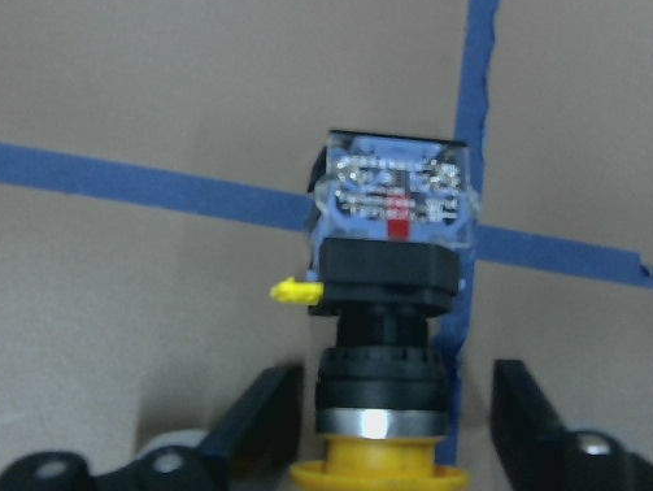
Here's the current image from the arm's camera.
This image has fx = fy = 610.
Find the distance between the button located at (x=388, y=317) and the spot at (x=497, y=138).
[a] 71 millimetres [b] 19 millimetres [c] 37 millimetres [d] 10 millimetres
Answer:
a
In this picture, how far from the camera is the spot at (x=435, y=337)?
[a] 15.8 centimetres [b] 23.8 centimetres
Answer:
a
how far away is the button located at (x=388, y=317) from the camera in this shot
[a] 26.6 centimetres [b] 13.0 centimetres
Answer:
b
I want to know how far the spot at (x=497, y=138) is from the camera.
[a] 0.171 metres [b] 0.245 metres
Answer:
a
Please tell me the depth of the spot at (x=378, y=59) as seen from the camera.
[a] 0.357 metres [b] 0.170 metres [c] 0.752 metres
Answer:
b
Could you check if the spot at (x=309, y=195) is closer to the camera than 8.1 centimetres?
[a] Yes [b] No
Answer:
b
